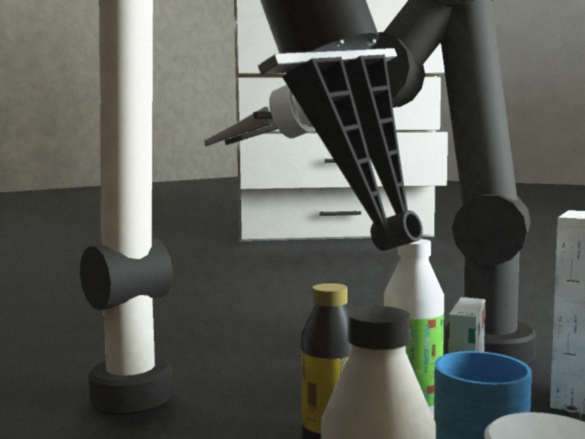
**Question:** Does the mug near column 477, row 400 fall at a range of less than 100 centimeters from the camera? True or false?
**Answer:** True.

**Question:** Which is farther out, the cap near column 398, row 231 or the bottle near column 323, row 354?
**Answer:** the bottle

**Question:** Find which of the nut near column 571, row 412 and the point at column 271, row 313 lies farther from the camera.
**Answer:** The point at column 271, row 313 is the farther one.

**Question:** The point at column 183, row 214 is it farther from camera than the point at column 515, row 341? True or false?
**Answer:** True.

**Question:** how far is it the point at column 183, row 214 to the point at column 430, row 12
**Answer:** Just about 175.8 centimeters.

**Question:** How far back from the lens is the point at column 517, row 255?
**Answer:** Depth: 73.5 centimeters.

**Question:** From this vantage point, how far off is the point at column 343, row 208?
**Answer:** The point at column 343, row 208 sits about 169.5 centimeters away.

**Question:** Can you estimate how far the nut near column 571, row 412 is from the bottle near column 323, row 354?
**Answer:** My estimate is 25.2 centimeters.

